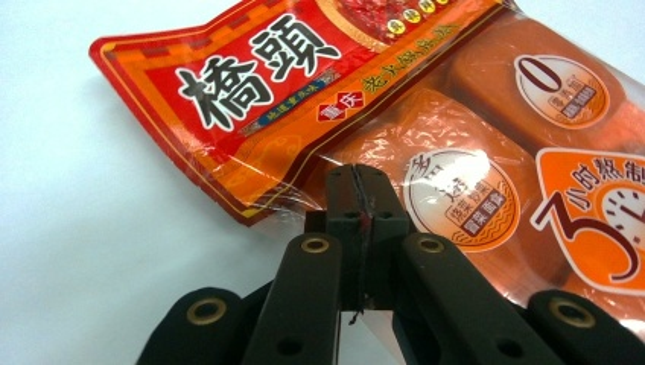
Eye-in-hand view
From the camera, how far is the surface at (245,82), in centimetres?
roughly 13.2 centimetres
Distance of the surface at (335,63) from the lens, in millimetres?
roughly 141 millimetres
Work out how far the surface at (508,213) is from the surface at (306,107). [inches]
roughly 3.1 inches
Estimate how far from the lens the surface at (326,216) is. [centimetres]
roughly 7.8 centimetres
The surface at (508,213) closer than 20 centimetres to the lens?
yes
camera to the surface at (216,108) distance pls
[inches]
roughly 4.9 inches
